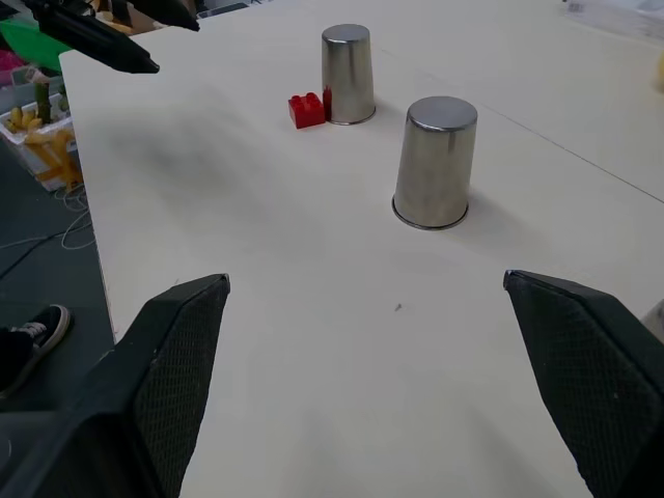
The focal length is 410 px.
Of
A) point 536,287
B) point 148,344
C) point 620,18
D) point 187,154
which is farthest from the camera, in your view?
point 620,18

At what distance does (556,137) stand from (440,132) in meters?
0.184

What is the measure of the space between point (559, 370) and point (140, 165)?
39.3 cm

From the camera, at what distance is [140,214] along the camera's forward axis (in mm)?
337

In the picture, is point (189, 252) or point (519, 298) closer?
point (519, 298)

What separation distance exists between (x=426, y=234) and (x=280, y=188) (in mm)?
129

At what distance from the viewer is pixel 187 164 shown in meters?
0.381

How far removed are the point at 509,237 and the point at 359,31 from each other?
0.232 metres

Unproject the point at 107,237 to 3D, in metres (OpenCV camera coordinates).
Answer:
(-0.173, -0.009, 0.322)

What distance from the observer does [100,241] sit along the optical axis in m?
0.320

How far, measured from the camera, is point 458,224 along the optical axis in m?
0.299

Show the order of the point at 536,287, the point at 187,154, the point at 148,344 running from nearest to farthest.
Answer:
the point at 148,344 → the point at 536,287 → the point at 187,154

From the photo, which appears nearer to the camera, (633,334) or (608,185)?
(633,334)

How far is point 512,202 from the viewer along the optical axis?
0.311 m

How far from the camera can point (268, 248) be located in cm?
29.8

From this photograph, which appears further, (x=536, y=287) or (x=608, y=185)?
(x=608, y=185)

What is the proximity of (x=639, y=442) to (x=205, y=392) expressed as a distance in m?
0.075

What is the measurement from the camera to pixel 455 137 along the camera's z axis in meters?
0.254

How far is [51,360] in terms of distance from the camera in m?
1.078

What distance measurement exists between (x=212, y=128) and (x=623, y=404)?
0.424 meters

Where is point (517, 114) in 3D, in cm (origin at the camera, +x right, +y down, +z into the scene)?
(18.7, -13.1, 39.9)

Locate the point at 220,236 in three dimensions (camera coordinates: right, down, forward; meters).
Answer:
(-0.080, -0.009, 0.311)

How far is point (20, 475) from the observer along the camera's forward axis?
4.8 centimetres
